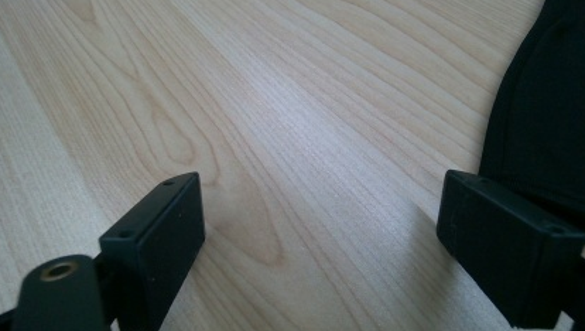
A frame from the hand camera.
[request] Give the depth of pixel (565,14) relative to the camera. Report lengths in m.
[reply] Approx. 0.140 m.
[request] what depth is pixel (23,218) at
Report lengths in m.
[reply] Approx. 0.105 m.
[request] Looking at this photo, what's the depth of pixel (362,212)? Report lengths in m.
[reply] Approx. 0.105 m.
